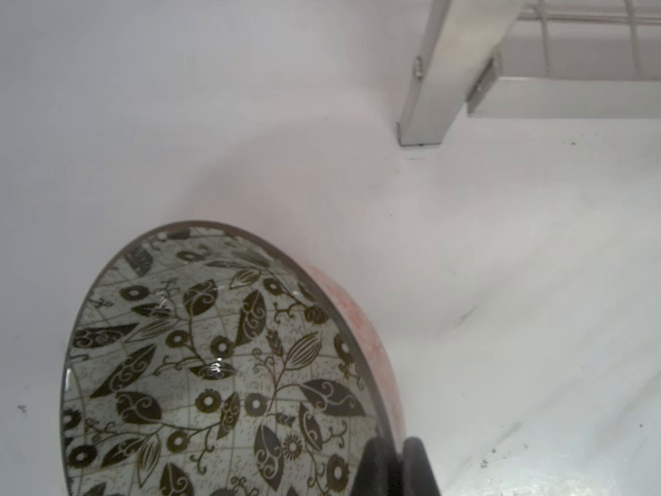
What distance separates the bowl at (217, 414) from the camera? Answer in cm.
about 15.0cm
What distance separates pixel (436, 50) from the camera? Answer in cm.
about 10.3cm
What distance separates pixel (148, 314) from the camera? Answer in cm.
about 14.5cm
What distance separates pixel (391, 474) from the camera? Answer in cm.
about 8.2cm
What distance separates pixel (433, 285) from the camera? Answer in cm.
about 17.3cm
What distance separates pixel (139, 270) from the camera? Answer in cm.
about 13.3cm
